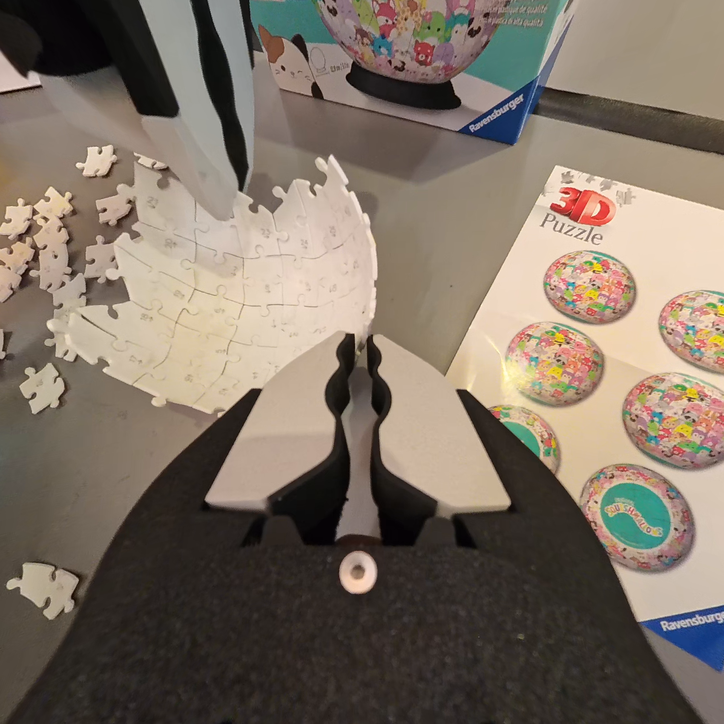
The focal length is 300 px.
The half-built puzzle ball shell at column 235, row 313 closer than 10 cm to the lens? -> No.
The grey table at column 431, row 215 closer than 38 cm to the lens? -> Yes.
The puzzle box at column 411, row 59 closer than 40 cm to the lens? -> Yes.
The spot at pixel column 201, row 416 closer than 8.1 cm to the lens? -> No.
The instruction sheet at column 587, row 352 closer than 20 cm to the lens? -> Yes.
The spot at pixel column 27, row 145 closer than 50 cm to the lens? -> Yes.
